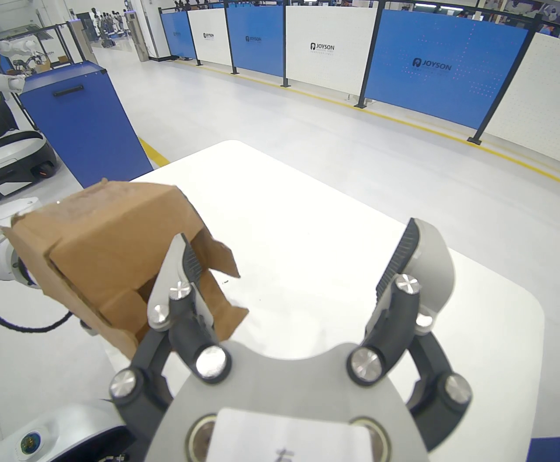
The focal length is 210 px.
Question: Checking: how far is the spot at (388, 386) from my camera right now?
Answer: Around 5.5 centimetres.

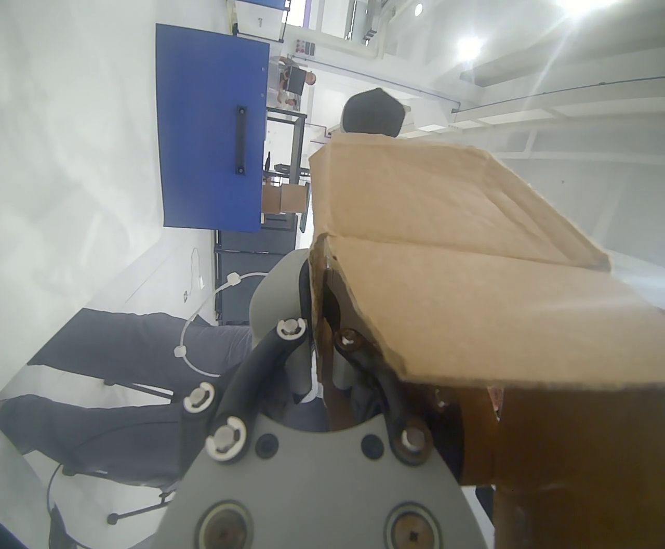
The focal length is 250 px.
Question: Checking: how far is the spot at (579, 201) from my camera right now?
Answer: Around 385.1 centimetres.

